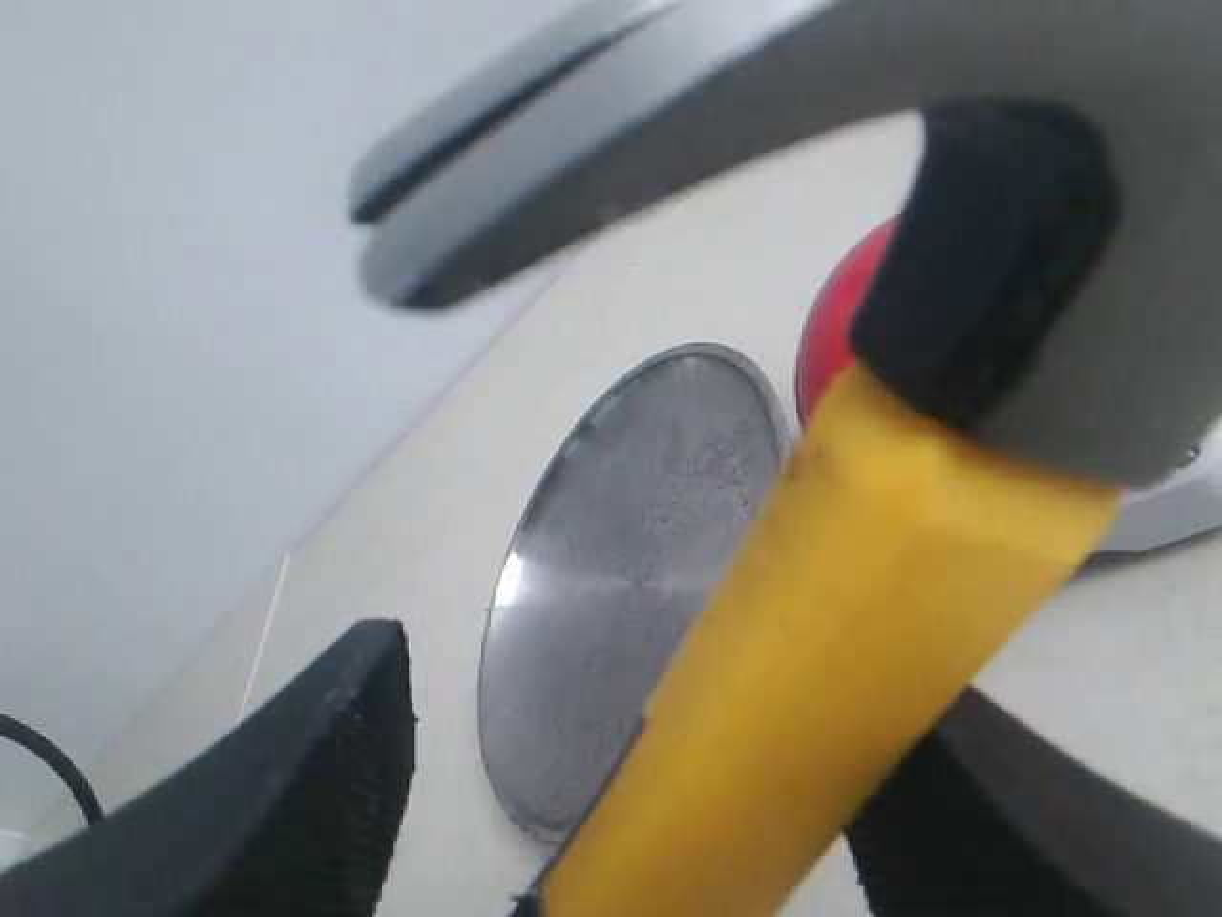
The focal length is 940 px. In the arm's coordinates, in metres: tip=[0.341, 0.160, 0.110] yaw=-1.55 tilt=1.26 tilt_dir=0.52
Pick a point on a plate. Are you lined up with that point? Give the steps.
Plate: at (611, 595)
Where the gripper would land if lowered vertically: (1184, 843)
Error right in the picture ~ -0.196 m
Error up in the picture ~ 0.131 m
Picture right, in the arm's axes = (cos(yaw), sin(yaw)) = (cos(-1.55), sin(-1.55)) = (0.021, -1.000)
Picture up, in the arm's axes = (-sin(yaw), cos(yaw)) = (1.000, 0.021)
Move = error right * picture right + error up * picture up = -0.196 * (0.021, -1.000) + 0.131 * (1.000, 0.021) = (0.127, 0.199) m
Target = tip + move = (0.341, 0.160) + (0.127, 0.199) = (0.468, 0.359) m
Length of the move = sqrt(0.127**2 + 0.199**2) = 0.236 m
Lined up (within 0.02 m)? 0.236 >= 0.02, so no
